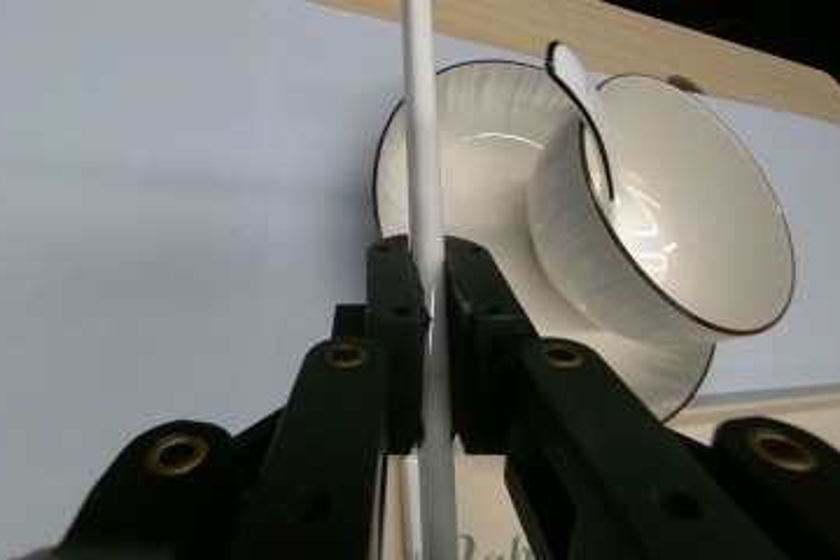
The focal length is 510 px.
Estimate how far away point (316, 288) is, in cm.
20.5
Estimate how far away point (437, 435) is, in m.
0.092
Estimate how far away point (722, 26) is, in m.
1.245
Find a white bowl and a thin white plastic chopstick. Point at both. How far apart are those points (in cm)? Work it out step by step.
White bowl: pixel (666, 260), depth ≈ 23.9 cm
Thin white plastic chopstick: pixel (435, 456), depth ≈ 9.2 cm
Difference across the image ≈ 13.0 cm
Depth difference = 23.9 - 9.2 = 14.7 cm
Distance = √(difference across the image² + depth difference²) = √(13.0² + 14.7²) = 19.6 cm
